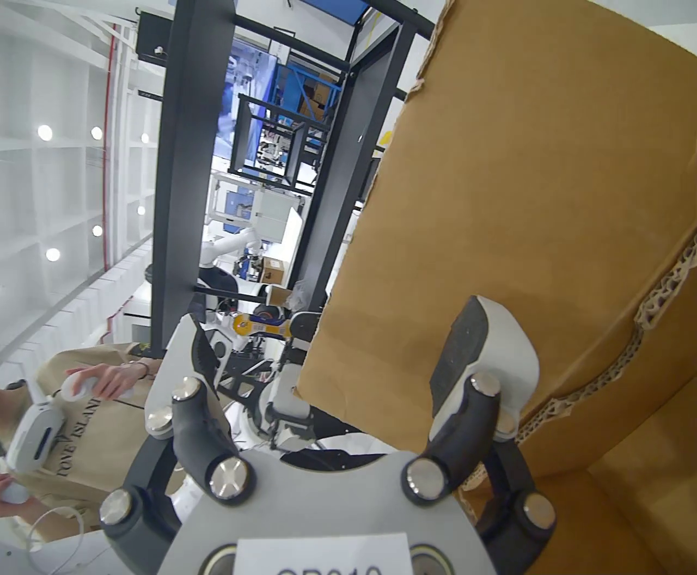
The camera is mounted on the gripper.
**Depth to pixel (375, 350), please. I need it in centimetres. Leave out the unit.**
15.8

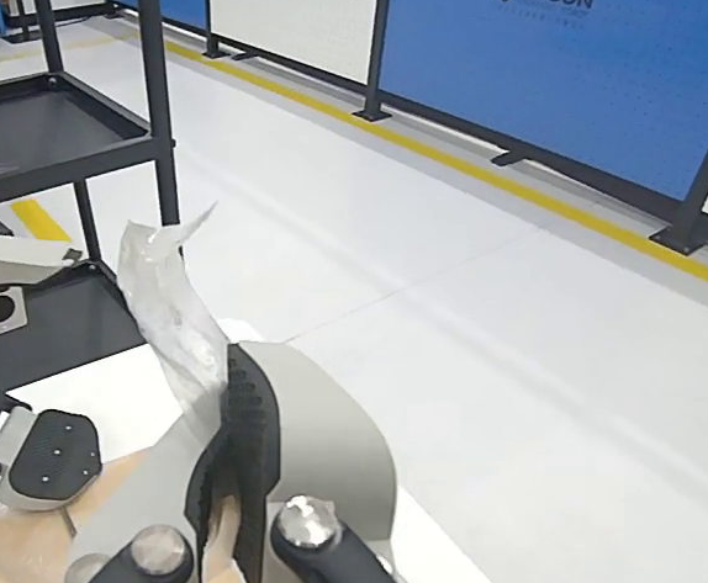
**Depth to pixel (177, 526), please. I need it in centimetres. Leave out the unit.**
8.3

